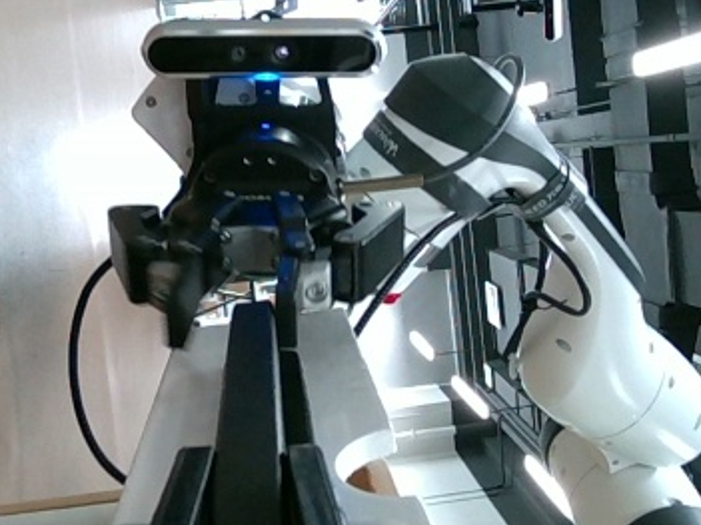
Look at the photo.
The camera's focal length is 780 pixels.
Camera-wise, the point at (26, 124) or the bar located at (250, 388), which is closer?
bar located at (250, 388)
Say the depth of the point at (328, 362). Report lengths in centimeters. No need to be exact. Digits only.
28
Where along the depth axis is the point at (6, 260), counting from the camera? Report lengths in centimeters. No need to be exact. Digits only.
46
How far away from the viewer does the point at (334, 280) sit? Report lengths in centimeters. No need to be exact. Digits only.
32
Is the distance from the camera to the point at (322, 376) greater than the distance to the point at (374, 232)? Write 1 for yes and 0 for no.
0
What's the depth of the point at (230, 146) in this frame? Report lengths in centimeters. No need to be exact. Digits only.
32
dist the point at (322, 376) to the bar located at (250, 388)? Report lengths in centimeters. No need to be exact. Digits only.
10
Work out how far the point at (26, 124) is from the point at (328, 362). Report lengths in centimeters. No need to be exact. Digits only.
35
